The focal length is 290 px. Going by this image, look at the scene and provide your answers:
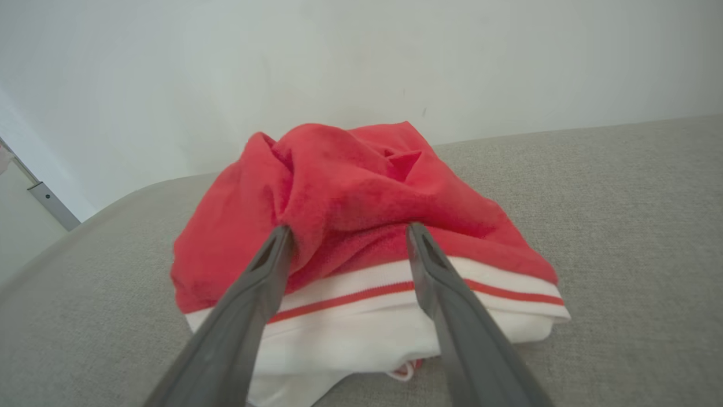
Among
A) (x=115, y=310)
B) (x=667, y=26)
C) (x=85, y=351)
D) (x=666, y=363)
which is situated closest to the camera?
(x=666, y=363)

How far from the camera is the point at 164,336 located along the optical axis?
17.9 cm

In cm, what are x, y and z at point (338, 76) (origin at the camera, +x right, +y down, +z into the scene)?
(-4.0, -21.6, 49.8)

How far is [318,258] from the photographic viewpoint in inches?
4.73

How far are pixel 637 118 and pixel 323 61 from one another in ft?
1.589

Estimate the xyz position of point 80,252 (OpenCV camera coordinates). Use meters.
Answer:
(-0.349, 0.060, 0.331)

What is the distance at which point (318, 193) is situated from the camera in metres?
0.112

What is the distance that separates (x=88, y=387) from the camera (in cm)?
16.2

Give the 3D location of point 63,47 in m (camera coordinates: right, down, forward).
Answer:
(-0.690, -0.363, 0.632)

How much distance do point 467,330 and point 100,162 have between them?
3.560ft

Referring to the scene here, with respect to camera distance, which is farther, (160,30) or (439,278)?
(160,30)

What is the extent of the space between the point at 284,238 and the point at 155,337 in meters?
0.159

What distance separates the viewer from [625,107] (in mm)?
398

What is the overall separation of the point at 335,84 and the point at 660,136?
0.431m

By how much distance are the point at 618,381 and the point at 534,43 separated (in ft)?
1.433

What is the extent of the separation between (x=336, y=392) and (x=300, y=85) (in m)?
0.509

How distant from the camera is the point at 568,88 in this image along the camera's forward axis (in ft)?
1.346

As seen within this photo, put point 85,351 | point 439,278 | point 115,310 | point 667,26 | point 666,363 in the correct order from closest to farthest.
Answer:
point 439,278 < point 666,363 < point 85,351 < point 115,310 < point 667,26

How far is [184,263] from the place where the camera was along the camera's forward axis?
13.0 cm

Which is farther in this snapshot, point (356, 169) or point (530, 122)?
point (530, 122)

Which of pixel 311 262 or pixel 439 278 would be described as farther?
pixel 311 262

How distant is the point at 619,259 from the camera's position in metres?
0.143

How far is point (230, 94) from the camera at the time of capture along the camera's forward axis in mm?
574
